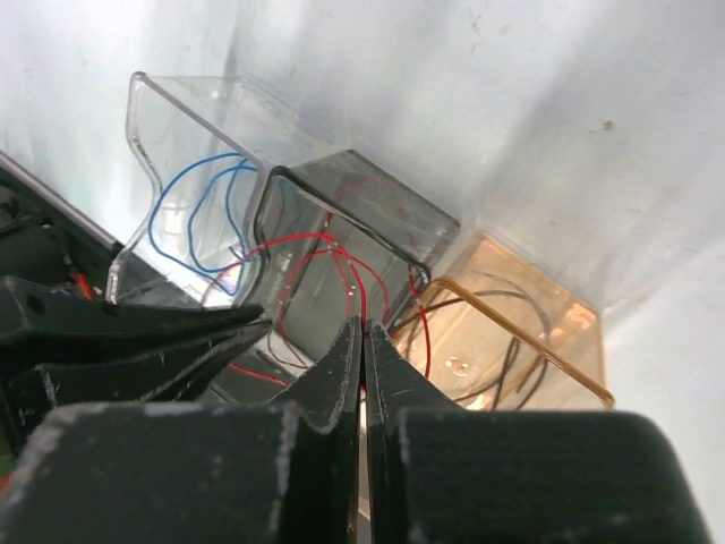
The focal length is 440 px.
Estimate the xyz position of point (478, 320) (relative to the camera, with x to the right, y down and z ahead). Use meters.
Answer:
(0.061, 0.025, 0.244)

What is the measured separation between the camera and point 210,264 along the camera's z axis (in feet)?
1.043

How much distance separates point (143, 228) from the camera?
0.339 m

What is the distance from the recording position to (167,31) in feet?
0.835

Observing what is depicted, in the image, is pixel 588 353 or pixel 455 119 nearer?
pixel 588 353

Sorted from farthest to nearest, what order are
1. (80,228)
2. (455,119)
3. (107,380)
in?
1. (80,228)
2. (455,119)
3. (107,380)

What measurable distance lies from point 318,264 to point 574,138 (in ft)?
0.515

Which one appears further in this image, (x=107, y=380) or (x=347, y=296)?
(x=347, y=296)

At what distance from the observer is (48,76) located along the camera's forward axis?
0.315m

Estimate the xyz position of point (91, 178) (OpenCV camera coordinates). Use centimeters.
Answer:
(-21.6, -7.5, 34.2)

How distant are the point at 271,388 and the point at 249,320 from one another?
11.5cm

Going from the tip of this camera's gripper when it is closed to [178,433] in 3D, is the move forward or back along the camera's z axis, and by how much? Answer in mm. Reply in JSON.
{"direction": "back", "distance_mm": 117}

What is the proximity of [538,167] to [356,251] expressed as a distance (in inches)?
4.32

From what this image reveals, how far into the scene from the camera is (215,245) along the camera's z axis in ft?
1.007

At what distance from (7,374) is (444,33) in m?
0.207

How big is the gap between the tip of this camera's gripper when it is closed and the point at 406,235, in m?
0.052

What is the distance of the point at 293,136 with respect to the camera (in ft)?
0.733

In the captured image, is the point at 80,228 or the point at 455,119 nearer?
the point at 455,119

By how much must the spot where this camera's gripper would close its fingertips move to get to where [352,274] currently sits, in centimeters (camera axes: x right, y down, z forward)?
(-0.8, -1.7, 12.0)

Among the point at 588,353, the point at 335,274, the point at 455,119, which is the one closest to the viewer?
the point at 588,353

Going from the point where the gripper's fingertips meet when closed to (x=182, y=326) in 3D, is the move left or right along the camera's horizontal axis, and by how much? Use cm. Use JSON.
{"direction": "left", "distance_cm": 8.2}

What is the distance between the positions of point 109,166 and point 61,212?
0.083 m

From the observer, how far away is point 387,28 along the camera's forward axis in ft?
0.662

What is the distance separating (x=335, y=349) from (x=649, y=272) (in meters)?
0.160

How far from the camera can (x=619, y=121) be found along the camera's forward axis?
17.8cm

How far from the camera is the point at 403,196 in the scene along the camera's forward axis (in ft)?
0.713

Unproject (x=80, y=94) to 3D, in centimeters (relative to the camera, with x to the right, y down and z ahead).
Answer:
(-20.2, -12.7, 30.8)
